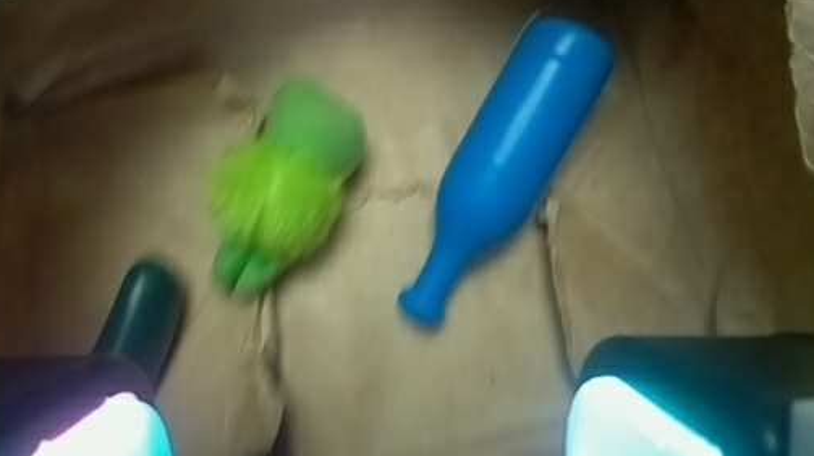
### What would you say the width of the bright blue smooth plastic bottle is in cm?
3.3 centimeters

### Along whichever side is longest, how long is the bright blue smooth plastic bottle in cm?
11.5 centimeters

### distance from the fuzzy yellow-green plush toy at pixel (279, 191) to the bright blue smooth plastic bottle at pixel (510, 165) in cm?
7.6 centimeters

